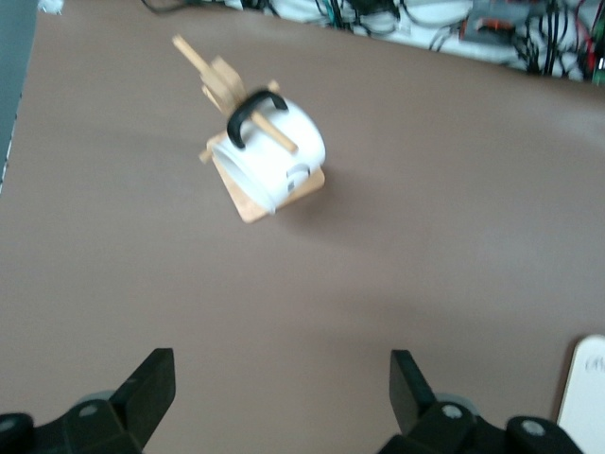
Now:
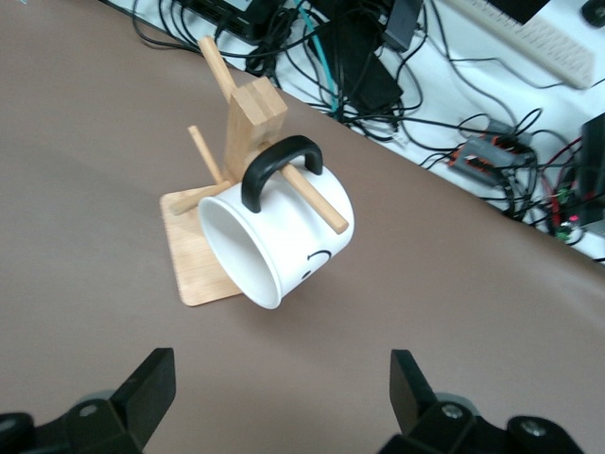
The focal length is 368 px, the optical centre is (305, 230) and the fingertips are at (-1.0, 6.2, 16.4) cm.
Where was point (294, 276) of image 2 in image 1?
[280, 190]
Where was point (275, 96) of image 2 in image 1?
[229, 69]
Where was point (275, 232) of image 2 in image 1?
[258, 161]
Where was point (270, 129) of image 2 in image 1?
[235, 91]
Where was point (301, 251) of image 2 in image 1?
[280, 169]
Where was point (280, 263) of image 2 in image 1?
[266, 184]
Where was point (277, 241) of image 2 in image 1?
[261, 166]
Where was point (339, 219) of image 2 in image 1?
[290, 144]
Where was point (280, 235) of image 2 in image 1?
[262, 162]
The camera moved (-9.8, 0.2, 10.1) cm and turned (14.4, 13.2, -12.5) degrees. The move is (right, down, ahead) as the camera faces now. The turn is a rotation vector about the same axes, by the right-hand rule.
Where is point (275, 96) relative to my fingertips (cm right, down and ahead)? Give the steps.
Match in image 1: (229, 69)
Lens distortion: small
Without the rotation = (229, 69) rotated by (-14.4, -13.2, 12.5) degrees = (173, 142)
Shift in x = 173 − 275 = -102 px
Pixels from centre = 173 − 305 = -132 px
Depth = (focal length × move right − pixels from centre × move ahead) ÷ shift = (368 × (-9.8) − (-132) × 10.1) ÷ (-102) = (-3606.4 − (-1333.2)) ÷ (-102) = -2273.2 ÷ (-102) = 22.3 cm
Right of the camera = (x − centre x) × depth ÷ focal length = (275 − 305) × 22.3 ÷ 368 = -1.8 cm
Down from the camera = (y − centre y) × depth ÷ focal length = (96 − 230) × 22.3 ÷ 368 = -8.1 cm
Offset = (right, down, depth) − fingertips = (-1.8, -8.1, 22.3) − (-1.0, 6.2, 16.4) = (-0.8, -14.3, 5.9) cm
Between the fingers? no
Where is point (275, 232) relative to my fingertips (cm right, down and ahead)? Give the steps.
Match in image 1: (258, 161)
Lens distortion: small
Without the rotation = (258, 161) rotated by (-14.4, -13.2, 12.5) degrees = (176, 234)
Shift in x = 176 − 275 = -99 px
Pixels from centre = 176 − 305 = -129 px
Depth = (focal length × move right − pixels from centre × move ahead) ÷ shift = (368 × (-9.8) − (-129) × 10.1) ÷ (-99) = (-3606.4 − (-1302.9)) ÷ (-99) = -2303.5 ÷ (-99) = 23.3 cm
Right of the camera = (x − centre x) × depth ÷ focal length = (275 − 305) × 23.3 ÷ 368 = -1.9 cm
Down from the camera = (y − centre y) × depth ÷ focal length = (232 − 230) × 23.3 ÷ 368 = 0.1 cm
Offset = (right, down, depth) − fingertips = (-1.9, 0.1, 23.3) − (-1.0, 6.2, 16.4) = (-0.9, -6.1, 6.9) cm
Between the fingers? no
